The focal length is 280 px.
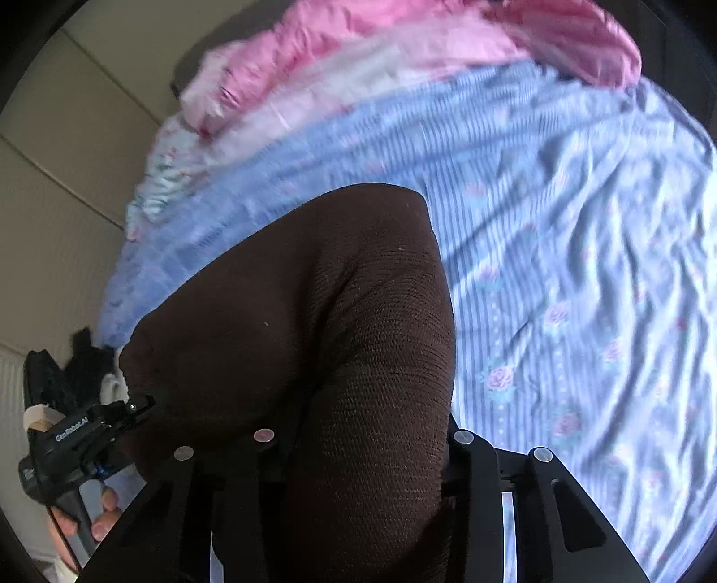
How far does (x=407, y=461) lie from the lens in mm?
67

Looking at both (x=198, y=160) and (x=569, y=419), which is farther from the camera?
(x=198, y=160)

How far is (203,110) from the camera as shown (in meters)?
0.489

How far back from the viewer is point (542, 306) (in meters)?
0.182

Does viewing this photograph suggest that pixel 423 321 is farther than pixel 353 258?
No

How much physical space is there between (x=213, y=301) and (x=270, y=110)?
15.20 inches

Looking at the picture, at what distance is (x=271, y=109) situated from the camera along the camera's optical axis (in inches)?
13.57

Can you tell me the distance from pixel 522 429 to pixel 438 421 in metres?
0.132

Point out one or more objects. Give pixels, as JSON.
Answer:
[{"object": "beige wall", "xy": [67, 156]}]

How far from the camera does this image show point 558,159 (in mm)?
198

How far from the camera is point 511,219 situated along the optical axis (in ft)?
0.692

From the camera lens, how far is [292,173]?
11.57 inches

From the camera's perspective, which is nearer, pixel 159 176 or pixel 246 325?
pixel 246 325

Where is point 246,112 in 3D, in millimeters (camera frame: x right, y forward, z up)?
(-210, 380, 357)

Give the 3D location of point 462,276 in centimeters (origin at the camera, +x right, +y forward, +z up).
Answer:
(8.2, 21.3, 2.5)

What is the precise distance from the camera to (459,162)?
24.4cm

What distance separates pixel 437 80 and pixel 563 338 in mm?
367

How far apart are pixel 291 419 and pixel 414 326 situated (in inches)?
2.24
